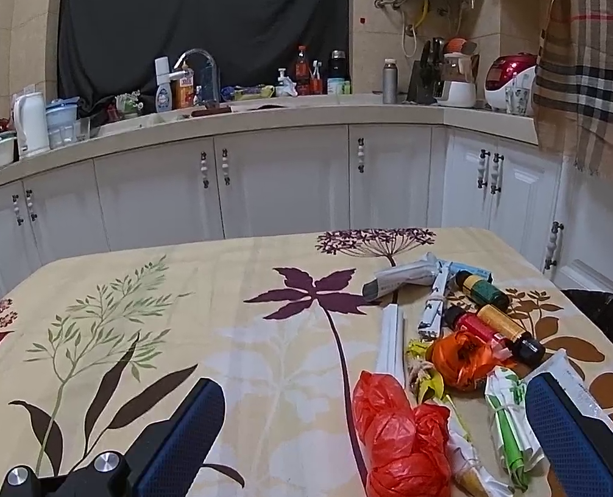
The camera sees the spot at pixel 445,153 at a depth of 1.256m.
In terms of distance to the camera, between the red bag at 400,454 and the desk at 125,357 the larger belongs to the desk.
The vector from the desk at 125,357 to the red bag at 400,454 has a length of 0.266m.
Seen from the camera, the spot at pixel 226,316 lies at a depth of 0.369m.
